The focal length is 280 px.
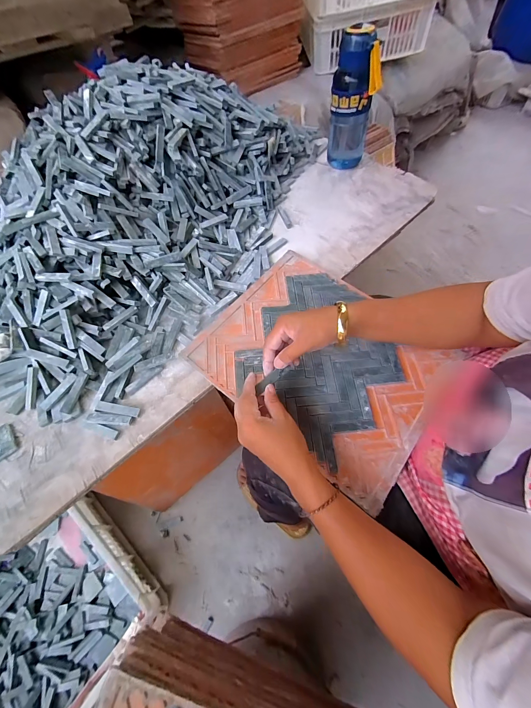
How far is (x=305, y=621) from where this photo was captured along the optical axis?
2.031 feet

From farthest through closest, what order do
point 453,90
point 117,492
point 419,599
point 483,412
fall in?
point 453,90 > point 117,492 > point 483,412 > point 419,599

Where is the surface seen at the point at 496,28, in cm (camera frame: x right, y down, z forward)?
(116.4, -164.2, 143.3)

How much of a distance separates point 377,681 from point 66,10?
1556 mm

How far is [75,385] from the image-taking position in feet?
1.396

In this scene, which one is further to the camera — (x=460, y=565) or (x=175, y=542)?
(x=175, y=542)

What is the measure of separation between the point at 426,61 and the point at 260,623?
1895 mm

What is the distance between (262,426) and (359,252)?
0.402m

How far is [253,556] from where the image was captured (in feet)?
2.223

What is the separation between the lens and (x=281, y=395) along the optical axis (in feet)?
1.397

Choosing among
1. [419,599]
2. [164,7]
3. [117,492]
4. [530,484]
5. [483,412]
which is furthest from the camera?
[164,7]

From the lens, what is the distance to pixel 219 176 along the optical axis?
22.60 inches

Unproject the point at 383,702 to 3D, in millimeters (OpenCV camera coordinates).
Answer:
(219, 645, 525)

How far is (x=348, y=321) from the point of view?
360 millimetres

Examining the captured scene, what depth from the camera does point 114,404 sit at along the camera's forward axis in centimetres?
41.3

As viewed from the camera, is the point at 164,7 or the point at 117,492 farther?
the point at 164,7

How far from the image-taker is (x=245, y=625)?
1.963 ft

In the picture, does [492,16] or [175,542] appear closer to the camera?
[175,542]

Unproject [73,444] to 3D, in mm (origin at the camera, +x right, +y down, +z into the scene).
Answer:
(-273, 128, 404)

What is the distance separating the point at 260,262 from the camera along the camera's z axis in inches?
21.27

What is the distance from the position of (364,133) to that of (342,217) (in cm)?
62.6

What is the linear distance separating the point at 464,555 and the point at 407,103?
147.6 centimetres

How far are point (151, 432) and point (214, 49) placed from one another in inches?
42.92
